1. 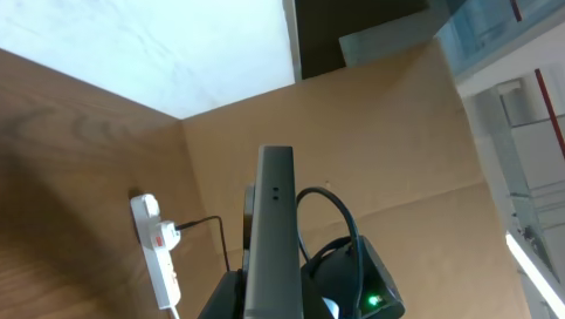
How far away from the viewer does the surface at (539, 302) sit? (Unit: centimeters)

321.1

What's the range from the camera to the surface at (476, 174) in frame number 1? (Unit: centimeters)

103.0

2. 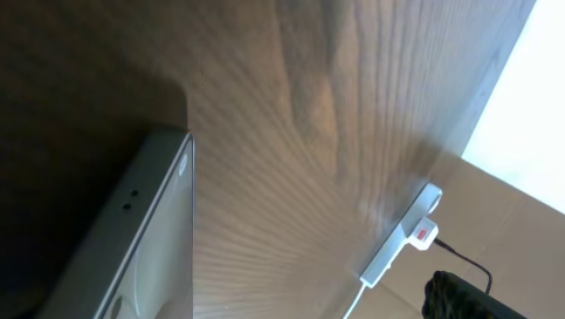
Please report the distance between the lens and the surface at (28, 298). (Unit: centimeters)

7.9

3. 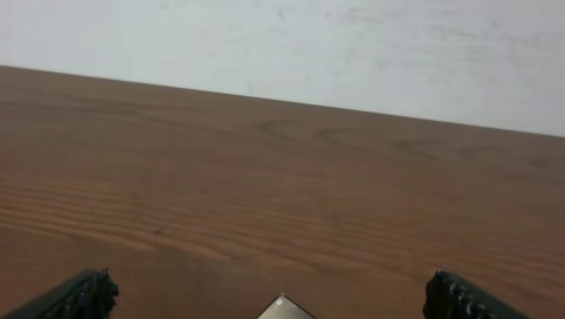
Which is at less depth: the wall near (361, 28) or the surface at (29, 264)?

surface at (29, 264)

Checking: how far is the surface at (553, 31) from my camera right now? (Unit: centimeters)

55.7

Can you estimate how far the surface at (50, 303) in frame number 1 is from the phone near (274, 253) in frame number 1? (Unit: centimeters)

45.3

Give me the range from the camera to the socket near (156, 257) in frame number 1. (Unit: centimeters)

67.5

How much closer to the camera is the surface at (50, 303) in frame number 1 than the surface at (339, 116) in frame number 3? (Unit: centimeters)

15.4

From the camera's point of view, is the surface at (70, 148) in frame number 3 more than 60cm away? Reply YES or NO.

NO

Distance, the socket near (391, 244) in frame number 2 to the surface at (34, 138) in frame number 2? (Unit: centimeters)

64.6

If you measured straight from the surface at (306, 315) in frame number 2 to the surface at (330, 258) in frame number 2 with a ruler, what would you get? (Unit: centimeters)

12.9

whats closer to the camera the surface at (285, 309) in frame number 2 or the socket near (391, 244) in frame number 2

surface at (285, 309) in frame number 2

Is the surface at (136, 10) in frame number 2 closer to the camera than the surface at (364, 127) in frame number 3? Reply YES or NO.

YES

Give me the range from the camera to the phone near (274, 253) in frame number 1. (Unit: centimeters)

8.5

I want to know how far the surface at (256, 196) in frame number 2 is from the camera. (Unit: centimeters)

14.1

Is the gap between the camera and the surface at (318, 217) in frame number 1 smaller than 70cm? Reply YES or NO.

NO

